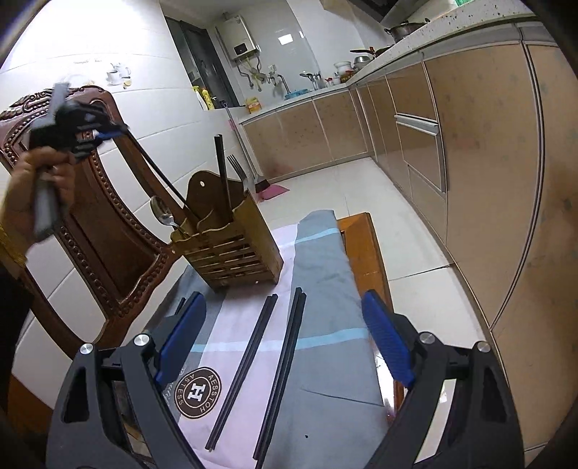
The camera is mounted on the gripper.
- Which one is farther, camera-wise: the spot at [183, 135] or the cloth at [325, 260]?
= spot at [183, 135]
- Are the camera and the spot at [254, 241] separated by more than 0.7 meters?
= no
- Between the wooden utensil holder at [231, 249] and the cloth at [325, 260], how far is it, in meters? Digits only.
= 0.144
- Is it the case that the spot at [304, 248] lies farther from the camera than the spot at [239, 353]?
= yes
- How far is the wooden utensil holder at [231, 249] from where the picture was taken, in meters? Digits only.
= 0.328
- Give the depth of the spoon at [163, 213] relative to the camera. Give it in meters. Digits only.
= 0.348
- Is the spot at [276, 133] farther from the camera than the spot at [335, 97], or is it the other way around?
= spot at [276, 133]
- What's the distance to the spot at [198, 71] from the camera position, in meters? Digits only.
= 1.639
